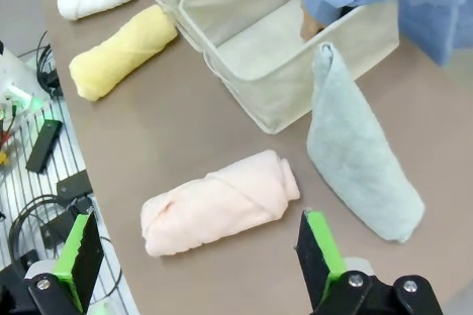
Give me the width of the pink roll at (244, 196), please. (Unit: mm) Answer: About 83mm
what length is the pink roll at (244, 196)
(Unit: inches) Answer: About 8.3in
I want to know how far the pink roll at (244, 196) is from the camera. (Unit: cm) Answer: About 44.3cm
